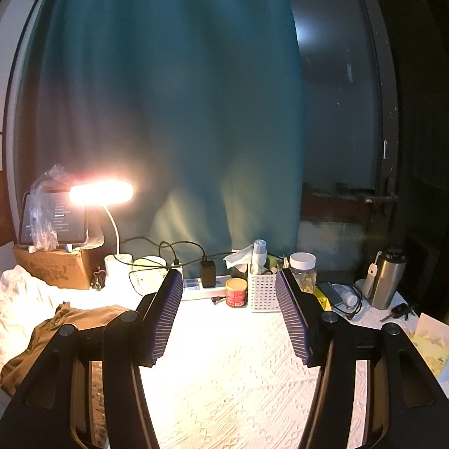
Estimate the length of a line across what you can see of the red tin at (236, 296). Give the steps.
Actual size ~ 8.2 cm
Edges: (236, 277), (236, 308)
Apparent size = 308 - 277 = 31 px
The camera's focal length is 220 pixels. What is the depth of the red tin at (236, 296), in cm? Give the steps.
Distance = focal length * actual size / apparent size = 220 * 8.2 / 31 = 58.2 cm
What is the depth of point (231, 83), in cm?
40.4
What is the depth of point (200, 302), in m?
0.567
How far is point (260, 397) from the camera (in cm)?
29.1
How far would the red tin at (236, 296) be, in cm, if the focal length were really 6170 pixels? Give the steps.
Distance = focal length * actual size / apparent size = 6170 * 8.2 / 31 = 1632.1 cm
